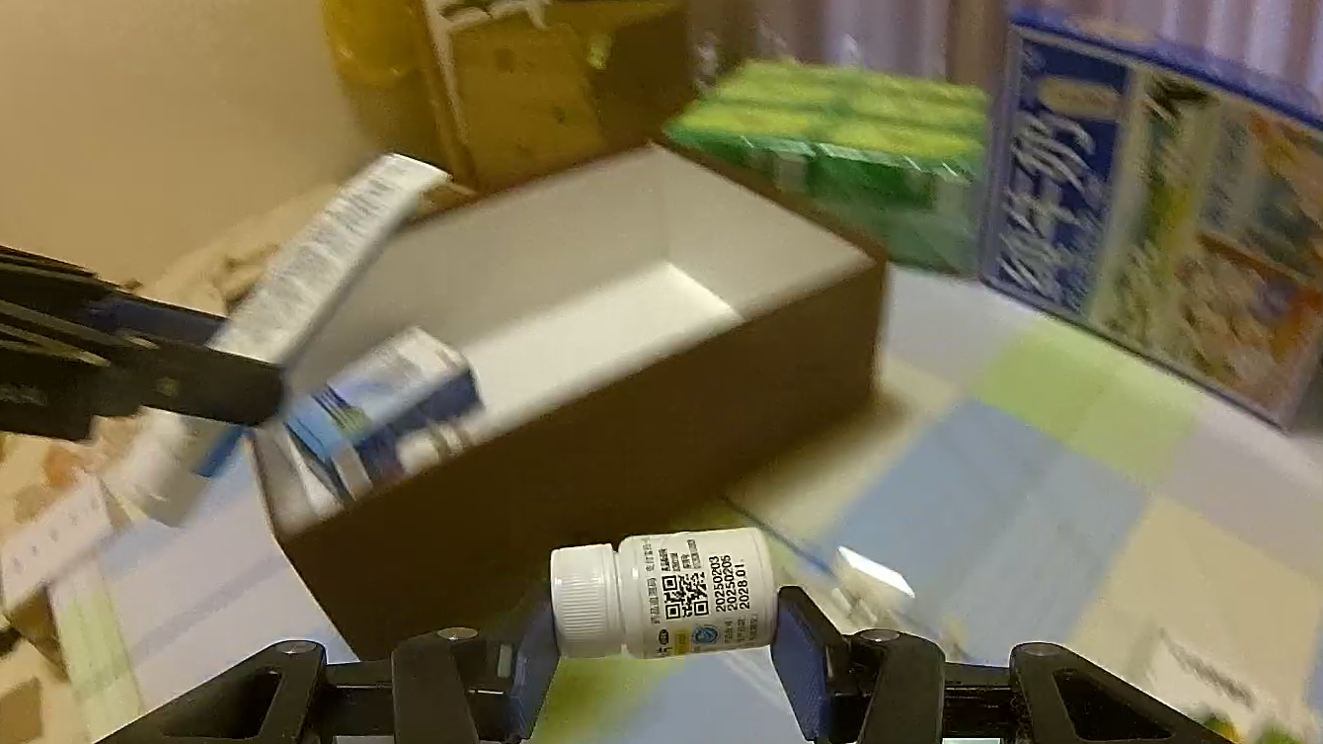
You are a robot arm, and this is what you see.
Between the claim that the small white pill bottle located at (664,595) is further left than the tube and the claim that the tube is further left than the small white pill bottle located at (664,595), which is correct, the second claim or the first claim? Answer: the second claim
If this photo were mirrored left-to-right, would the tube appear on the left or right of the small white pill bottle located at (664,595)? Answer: right
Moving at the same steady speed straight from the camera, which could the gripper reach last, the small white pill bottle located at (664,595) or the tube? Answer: the tube
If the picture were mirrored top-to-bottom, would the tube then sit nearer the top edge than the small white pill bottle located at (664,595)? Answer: no
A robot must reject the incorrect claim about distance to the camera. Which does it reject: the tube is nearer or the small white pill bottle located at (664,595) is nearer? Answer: the tube is nearer
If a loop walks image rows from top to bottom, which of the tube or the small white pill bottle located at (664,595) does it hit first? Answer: the tube
